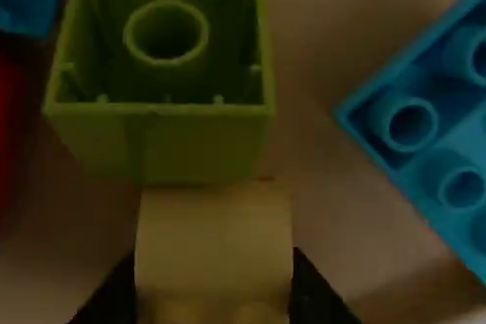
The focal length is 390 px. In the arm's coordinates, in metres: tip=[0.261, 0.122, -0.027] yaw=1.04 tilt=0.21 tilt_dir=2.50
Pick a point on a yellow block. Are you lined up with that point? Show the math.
Yellow block: pixel (213, 237)
Going straight down, the gripper lands at: (213, 272)
Gap right in the image ≈ 0.000 m
Gap up in the image ≈ 0.018 m
Image right, in the arm's axes = (cos(yaw), sin(yaw)) = (cos(1.04), sin(1.04)) = (0.506, 0.862)
Image up, in the arm's axes = (-sin(yaw), cos(yaw)) = (-0.862, 0.506)
Move = gap right * image right + gap up * image up = 0.000 * (0.506, 0.862) + 0.018 * (-0.862, 0.506) = (-0.016, 0.009) m
Goal = tip + move = (0.261, 0.122) + (-0.016, 0.009) = (0.245, 0.131) m
Length of the move = sqrt((-0.016)^2 + 0.009^2) = 0.018 m
Lined up (within 0.02 m)? 0.018 < 0.02, so yes
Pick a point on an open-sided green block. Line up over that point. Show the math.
Open-sided green block: pixel (159, 129)
Going straight down, the gripper lands at: (213, 272)
Gap right in the image ≈ -0.008 m
Gap up in the image ≈ 0.044 m
Image right, in the arm's axes = (cos(yaw), sin(yaw)) = (cos(1.04), sin(1.04)) = (0.506, 0.862)
Image up, in the arm's axes = (-sin(yaw), cos(yaw)) = (-0.862, 0.506)
Move = gap right * image right + gap up * image up = -0.008 * (0.506, 0.862) + 0.044 * (-0.862, 0.506) = (-0.042, 0.015) m
Goal = tip + move = (0.261, 0.122) + (-0.042, 0.015) = (0.219, 0.137) m
Length of the move = sqrt((-0.042)^2 + 0.015^2) = 0.045 m
Lined up before the move (within 0.02 m)? 0.045 >= 0.02, so no
